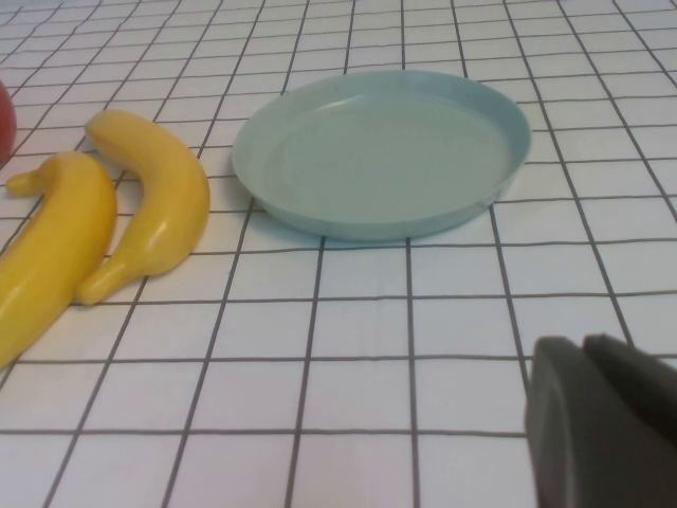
**Question:** Determine whether the surface at (581, 210) is positioned at a distance of less than 100 centimetres from the camera. Answer yes or no.
**Answer:** Yes.

**Question:** Give the 3D distance separating the surface at (232, 330) and the surface at (581, 210). (Unit: cm)
**Answer:** 22.4

**Question:** Is distance camera to the surface at (232, 330) smaller than 60 centimetres? Answer yes or no.
**Answer:** Yes.

**Question:** At what distance from the camera does the surface at (217, 262) appear in cm?
**Answer:** 39.4

